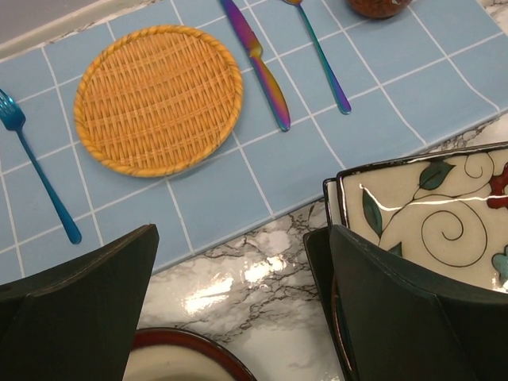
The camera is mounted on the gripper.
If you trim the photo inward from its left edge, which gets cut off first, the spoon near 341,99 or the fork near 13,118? the fork
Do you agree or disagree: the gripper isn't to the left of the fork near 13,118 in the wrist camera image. agree
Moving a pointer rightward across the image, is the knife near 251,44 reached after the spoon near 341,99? no
